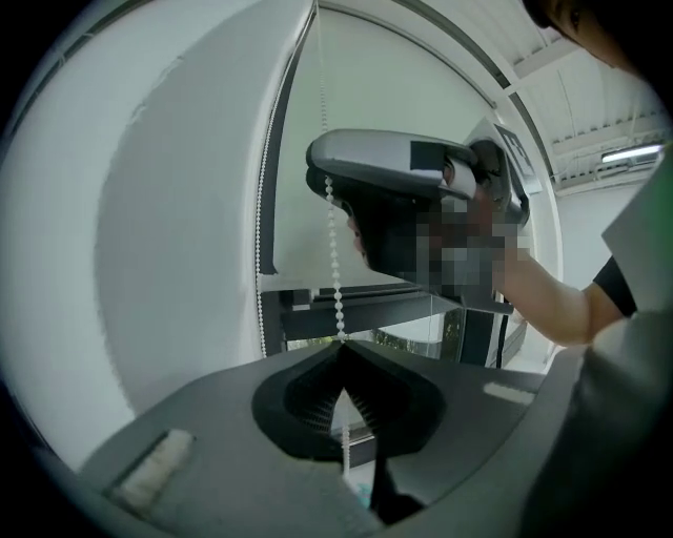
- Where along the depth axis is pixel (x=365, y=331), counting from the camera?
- ~0.340 m
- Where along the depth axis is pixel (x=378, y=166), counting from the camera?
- ~0.094 m
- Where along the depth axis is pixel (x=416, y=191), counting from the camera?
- ~0.101 m
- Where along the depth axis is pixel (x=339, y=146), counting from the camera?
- ~0.095 m
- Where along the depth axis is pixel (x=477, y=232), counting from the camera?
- ~0.101 m
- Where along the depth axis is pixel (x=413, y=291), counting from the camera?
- ~0.372 m
